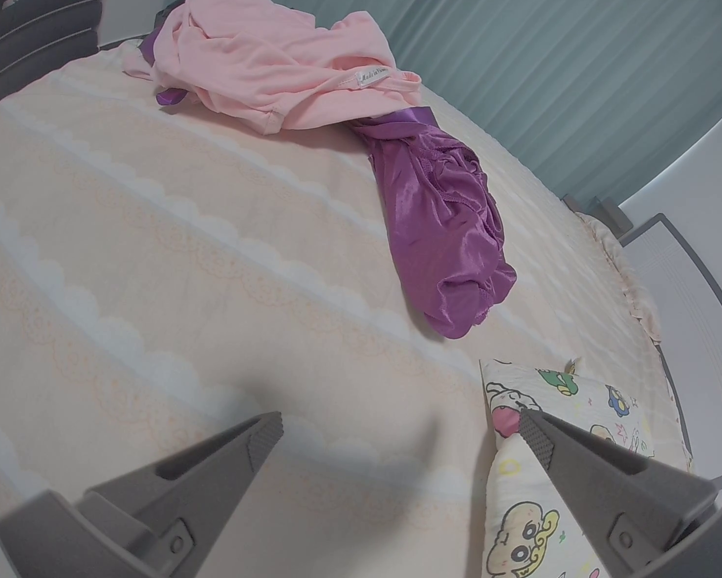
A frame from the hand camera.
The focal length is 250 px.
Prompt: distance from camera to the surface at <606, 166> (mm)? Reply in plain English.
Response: From where the picture was taken, the surface at <606, 166> is about 1035 mm away.

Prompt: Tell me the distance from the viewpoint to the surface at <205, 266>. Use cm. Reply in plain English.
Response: The estimated depth of the surface at <205, 266> from the camera is 12.2 cm.

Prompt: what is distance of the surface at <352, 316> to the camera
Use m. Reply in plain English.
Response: The camera sees the surface at <352, 316> at a depth of 0.144 m.

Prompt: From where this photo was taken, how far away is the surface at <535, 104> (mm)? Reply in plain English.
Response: From where the picture was taken, the surface at <535, 104> is about 959 mm away.

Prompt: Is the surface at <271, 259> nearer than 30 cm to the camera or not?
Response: yes

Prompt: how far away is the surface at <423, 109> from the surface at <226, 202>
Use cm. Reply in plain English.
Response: The Euclidean distance from the surface at <226, 202> to the surface at <423, 109> measures 21.6 cm.

